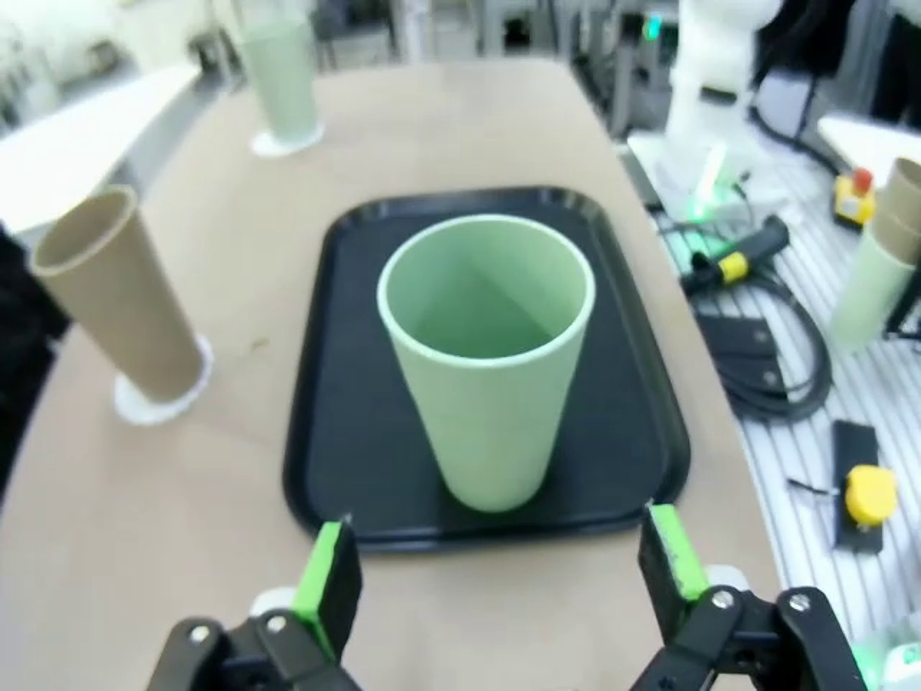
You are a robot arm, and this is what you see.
A pointer held at the brown cup located at (97, 265) should indicate the mint green cup located at (484, 295). Which way in the image does it aim horizontally, right or left?
[a] left
[b] right

[b]

Which would hide a larger part of the camera image when carried close to the lens, the brown cup located at (97, 265) or the black tray located at (360, 459)?
[a] the brown cup
[b] the black tray

[b]

If a scanner read the photo column by column starting from the left, which would it reach first: the mint green cup located at (484, 295) or the brown cup located at (97, 265)?
[a] the mint green cup
[b] the brown cup

[b]

Which of the brown cup located at (97, 265) or the black tray located at (360, 459) would throw a shadow covering less area if both stood equally far from a single light?
[a] the brown cup
[b] the black tray

[a]

